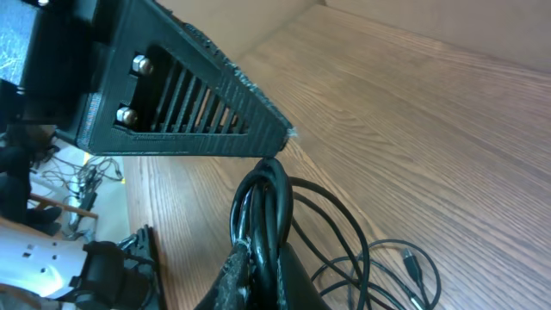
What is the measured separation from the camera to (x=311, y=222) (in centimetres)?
46.9

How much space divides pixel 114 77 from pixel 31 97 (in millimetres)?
29

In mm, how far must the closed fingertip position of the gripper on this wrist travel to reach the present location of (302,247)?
374

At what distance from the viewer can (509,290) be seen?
1.036 feet

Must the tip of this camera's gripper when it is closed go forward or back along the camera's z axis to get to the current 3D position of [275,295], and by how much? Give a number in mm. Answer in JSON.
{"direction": "back", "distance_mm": 18}

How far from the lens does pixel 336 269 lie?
0.406 meters

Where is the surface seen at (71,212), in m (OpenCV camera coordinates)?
(-1.613, 0.471, 2.220)

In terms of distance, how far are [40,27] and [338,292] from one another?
0.413 m

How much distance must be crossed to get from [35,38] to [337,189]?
44.7 cm

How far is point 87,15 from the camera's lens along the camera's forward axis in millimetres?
96

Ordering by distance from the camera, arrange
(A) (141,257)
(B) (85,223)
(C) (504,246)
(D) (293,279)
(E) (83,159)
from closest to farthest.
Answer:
(D) (293,279) → (C) (504,246) → (A) (141,257) → (B) (85,223) → (E) (83,159)

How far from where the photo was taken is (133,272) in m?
0.464

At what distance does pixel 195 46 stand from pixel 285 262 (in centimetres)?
8.2

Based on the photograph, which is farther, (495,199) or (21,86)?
(495,199)

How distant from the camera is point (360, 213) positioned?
0.442 meters

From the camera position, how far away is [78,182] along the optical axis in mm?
2568

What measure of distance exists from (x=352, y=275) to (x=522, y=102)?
1.253 ft

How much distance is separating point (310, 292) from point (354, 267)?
0.369 metres

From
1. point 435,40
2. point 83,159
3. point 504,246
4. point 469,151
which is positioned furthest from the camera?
point 83,159

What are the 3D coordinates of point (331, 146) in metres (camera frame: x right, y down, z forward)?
(0.114, -0.013, 0.546)

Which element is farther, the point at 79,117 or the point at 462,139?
the point at 462,139

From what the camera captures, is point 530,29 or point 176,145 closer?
point 176,145

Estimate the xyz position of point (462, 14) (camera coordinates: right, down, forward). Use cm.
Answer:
(35.5, -26.1, 52.0)

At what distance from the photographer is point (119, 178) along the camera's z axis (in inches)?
94.34

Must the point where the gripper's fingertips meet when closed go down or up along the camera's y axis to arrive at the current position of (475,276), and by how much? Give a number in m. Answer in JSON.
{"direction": "down", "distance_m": 0.115}

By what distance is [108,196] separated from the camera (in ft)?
7.577

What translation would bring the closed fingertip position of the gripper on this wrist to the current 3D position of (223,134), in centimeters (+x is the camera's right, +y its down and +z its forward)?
(-2.0, -4.2, 1.9)
